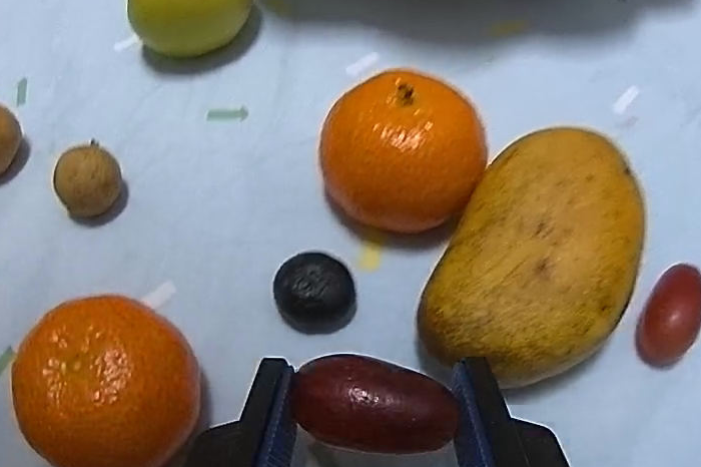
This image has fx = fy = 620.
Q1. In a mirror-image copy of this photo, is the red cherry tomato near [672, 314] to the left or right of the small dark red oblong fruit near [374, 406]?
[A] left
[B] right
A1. A

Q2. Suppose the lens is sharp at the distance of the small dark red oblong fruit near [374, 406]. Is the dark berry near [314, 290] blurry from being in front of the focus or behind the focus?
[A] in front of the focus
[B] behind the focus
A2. B

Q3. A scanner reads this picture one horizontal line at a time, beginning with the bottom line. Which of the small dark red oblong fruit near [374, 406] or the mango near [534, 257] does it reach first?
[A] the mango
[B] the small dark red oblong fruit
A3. B

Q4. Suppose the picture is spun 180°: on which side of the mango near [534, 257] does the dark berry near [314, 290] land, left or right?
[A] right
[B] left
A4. A

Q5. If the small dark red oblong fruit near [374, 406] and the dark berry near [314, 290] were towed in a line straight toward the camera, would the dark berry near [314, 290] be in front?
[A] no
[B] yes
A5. A

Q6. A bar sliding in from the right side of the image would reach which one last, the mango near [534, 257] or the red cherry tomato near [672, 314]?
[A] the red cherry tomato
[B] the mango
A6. B

